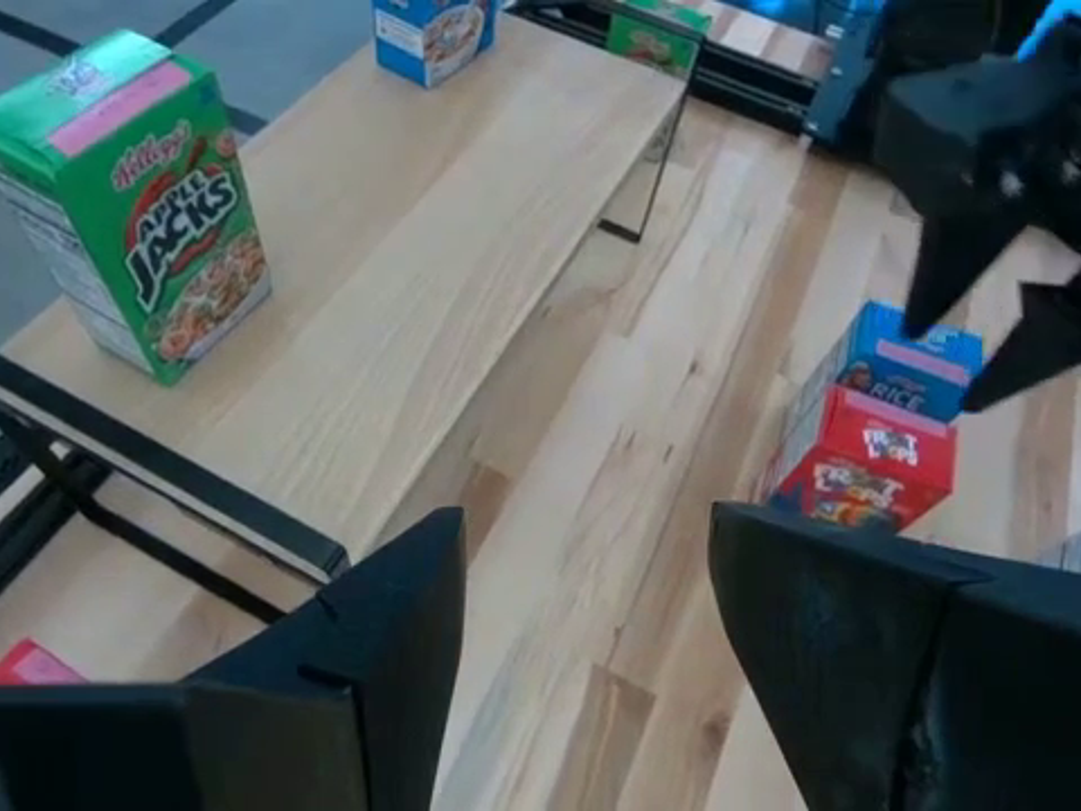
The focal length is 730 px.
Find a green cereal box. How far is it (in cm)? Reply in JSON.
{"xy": [104, 145], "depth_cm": 23.3}
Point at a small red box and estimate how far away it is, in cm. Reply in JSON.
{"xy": [861, 469], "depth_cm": 38.6}
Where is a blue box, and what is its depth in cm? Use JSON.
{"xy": [431, 32], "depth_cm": 43.0}
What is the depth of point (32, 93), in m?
0.237
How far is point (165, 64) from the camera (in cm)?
25.2
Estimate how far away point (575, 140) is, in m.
0.450
